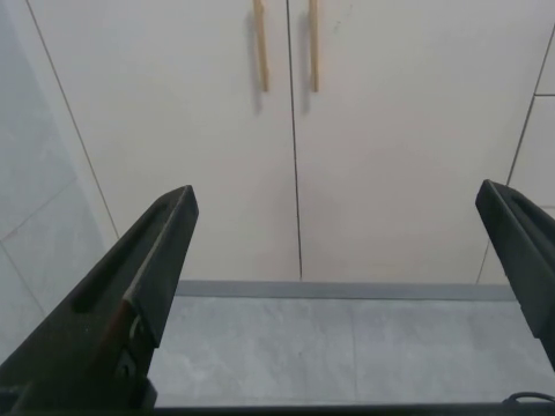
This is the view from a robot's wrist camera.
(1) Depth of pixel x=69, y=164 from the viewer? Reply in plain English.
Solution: The distance between the lens and pixel x=69, y=164 is 772 mm.
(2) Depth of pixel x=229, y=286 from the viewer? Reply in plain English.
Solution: The distance between the lens and pixel x=229, y=286 is 981 mm.
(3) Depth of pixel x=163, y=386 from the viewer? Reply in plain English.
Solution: The distance between the lens and pixel x=163, y=386 is 844 mm.
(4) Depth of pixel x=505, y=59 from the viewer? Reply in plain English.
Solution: The distance between the lens and pixel x=505, y=59 is 568 mm.
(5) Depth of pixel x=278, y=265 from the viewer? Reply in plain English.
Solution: The distance between the lens and pixel x=278, y=265 is 882 mm.
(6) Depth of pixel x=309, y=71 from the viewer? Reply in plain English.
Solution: The distance between the lens and pixel x=309, y=71 is 620 mm.
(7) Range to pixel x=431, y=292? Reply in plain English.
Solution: From where the picture was taken, pixel x=431, y=292 is about 940 mm away.
